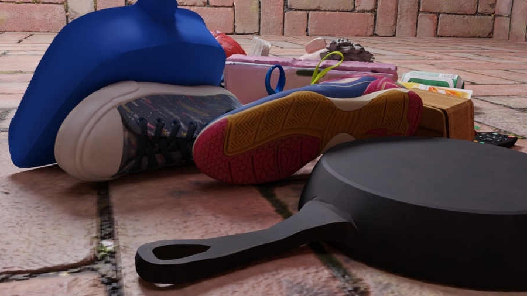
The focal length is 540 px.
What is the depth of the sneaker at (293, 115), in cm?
53.1
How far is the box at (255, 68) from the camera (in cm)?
71.3
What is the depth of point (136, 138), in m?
0.481
